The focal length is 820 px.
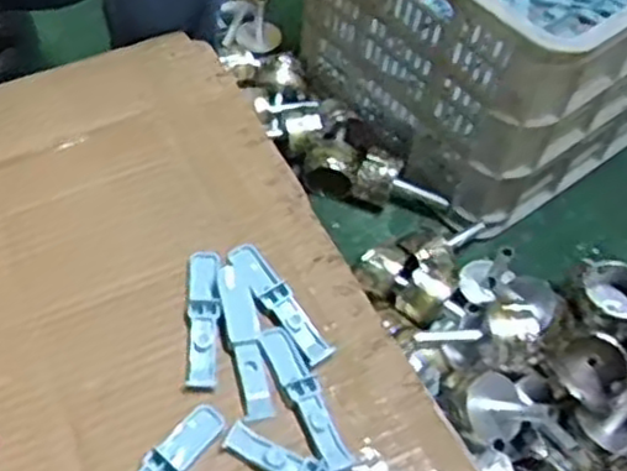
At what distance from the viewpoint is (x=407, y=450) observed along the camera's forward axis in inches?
20.77

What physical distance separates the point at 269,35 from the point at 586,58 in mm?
465

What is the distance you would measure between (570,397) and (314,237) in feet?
1.107

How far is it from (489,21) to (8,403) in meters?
0.538

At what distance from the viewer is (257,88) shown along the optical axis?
3.408 ft

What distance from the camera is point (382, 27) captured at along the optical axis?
92.3 cm

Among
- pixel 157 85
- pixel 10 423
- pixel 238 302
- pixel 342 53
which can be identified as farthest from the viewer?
pixel 342 53

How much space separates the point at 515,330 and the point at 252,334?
1.061 ft

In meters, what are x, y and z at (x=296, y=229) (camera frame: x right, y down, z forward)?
(-0.016, -0.006, 0.606)

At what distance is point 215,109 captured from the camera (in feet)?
2.173

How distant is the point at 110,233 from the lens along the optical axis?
593 millimetres

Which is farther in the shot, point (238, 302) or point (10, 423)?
point (238, 302)

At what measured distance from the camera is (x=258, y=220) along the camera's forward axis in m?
0.608

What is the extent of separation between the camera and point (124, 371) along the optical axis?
53.3cm

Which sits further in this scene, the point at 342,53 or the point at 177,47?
the point at 342,53

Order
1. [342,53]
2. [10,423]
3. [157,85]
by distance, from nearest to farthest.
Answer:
[10,423] → [157,85] → [342,53]

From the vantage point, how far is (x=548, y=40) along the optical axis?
736 mm

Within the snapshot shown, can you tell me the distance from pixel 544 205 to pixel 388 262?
0.233m

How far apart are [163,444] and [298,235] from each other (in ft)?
0.607

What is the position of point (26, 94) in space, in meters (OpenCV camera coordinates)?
(-0.239, -0.116, 0.643)

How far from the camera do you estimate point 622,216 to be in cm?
103.4

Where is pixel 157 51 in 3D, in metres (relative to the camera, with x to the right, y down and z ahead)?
(-0.138, -0.160, 0.688)
